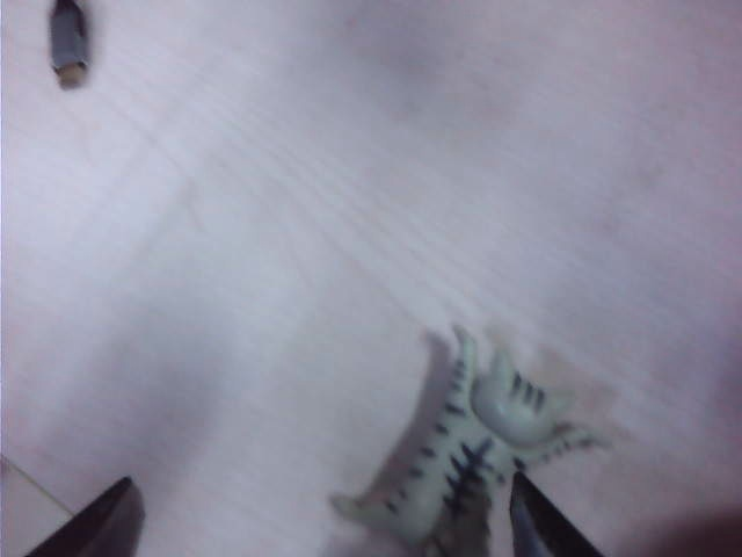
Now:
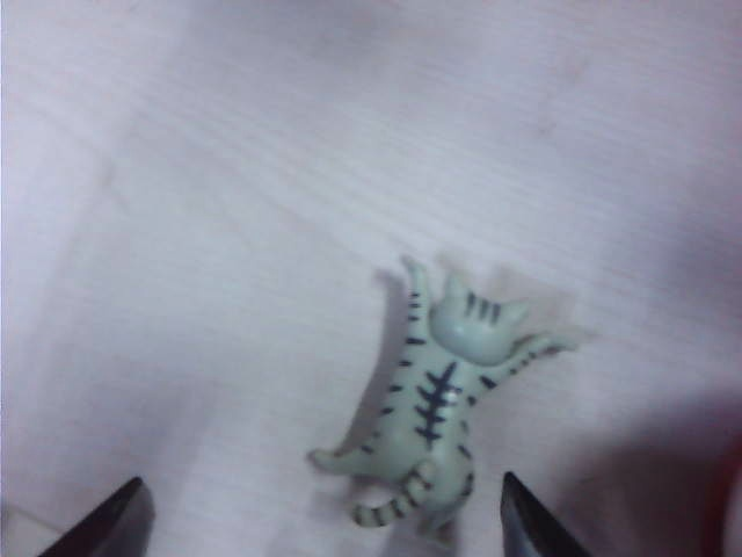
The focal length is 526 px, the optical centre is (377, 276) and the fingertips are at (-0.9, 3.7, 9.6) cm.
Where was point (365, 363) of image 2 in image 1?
[399, 417]
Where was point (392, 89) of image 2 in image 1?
[469, 164]
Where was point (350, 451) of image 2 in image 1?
[374, 505]
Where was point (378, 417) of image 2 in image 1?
[406, 476]
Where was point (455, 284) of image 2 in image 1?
[502, 363]
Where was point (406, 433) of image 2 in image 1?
[432, 500]
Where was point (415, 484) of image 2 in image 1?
[434, 550]
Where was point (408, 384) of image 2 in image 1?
[441, 451]
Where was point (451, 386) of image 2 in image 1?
[483, 462]
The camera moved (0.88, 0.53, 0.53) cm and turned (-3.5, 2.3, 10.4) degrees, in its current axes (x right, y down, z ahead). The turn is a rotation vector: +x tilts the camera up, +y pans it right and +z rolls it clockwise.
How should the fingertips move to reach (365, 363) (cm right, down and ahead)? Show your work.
Match in image 1: (399, 417)
Lens distortion: small
Corrected for the turn = (399, 417) rotated by (3.5, -2.3, -10.4) degrees = (400, 379)
Shift in x = 400 - 365 = 35 px
Pixels from centre = 400 - 377 = 23 px
Depth = (focal length × move right - pixels from centre × move ahead) / shift = (526 × 0.88 - 23 × 0.53) / 35 = (462.88 - 12.19) / 35 = 450.69 / 35 = 12.9 cm
Right of the camera = (x - centre x) × depth / focal length = (365 - 377) × 12.9 / 526 = -0.3 cm
Down from the camera = (y - centre y) × depth / focal length = (363 - 276) × 12.9 / 526 = 2.1 cm
Offset = (right, down, depth) - fingertips = (-0.3, 2.1, 12.9) - (-0.9, 3.7, 9.6) = (0.6, -1.6, 3.3) cm
Between the fingers? no
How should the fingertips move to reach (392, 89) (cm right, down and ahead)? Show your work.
Match in image 1: (469, 164)
Lens distortion: small
Corrected for the turn = (469, 164) rotated by (3.5, -2.3, -10.4) degrees = (424, 118)
Shift in x = 424 - 392 = 32 px
Pixels from centre = 424 - 377 = 47 px
Depth = (focal length × move right - pixels from centre × move ahead) / shift = (526 × 0.88 - 47 × 0.53) / 32 = (462.88 - 24.91) / 32 = 437.97 / 32 = 13.7 cm
Right of the camera = (x - centre x) × depth / focal length = (392 - 377) × 13.7 / 526 = 0.4 cm
Down from the camera = (y - centre y) × depth / focal length = (89 - 276) × 13.7 / 526 = -4.9 cm
Offset = (right, down, depth) - fingertips = (0.4, -4.9, 13.7) - (-0.9, 3.7, 9.6) = (1.3, -8.6, 4.1) cm
Between the fingers? no
